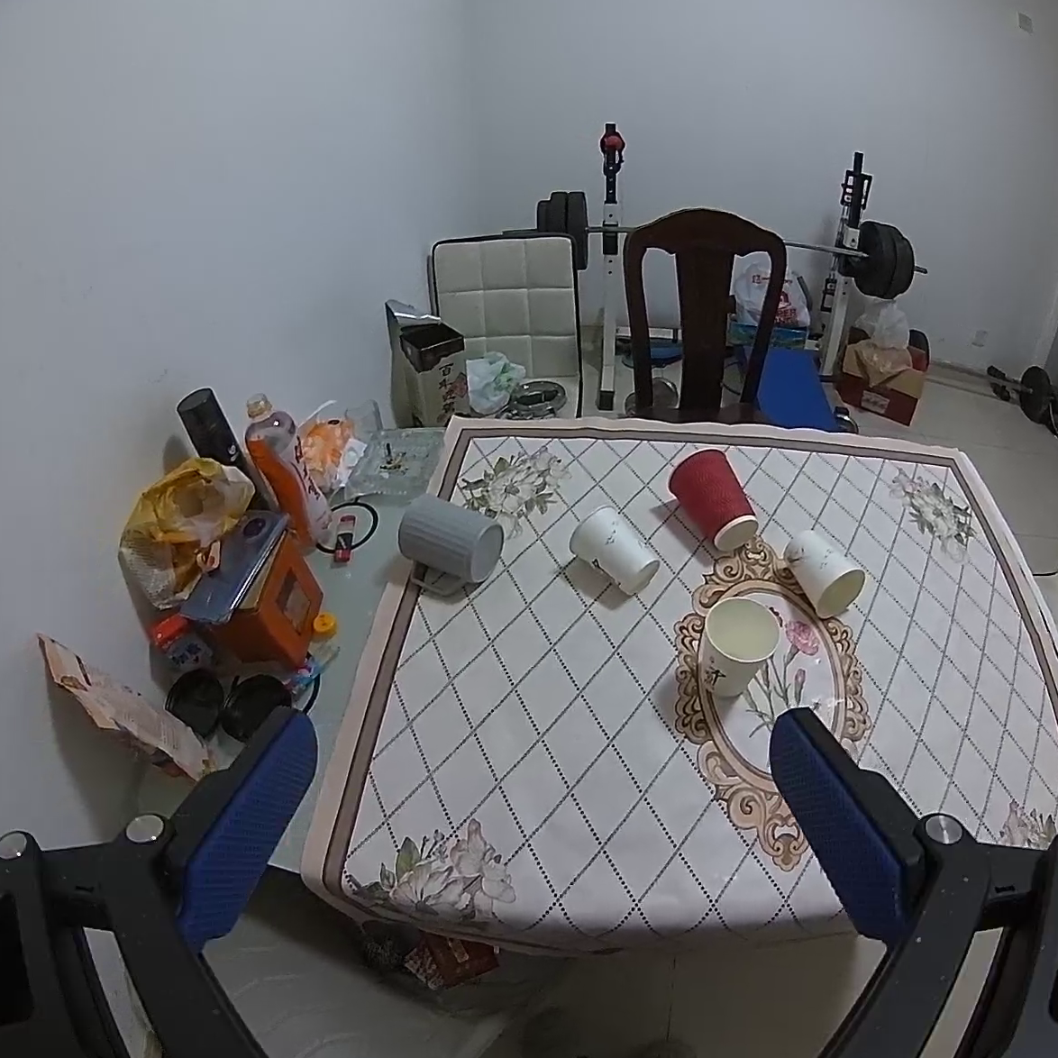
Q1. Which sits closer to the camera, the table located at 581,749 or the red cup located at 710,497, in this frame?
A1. The table is the nearer one.

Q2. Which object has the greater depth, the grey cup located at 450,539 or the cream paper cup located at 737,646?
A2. The grey cup, it's more distant.

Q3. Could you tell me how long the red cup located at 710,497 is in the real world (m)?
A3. 0.128 meters, roughly.

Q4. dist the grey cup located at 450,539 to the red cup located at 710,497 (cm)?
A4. Best guess: 31.2 centimeters.

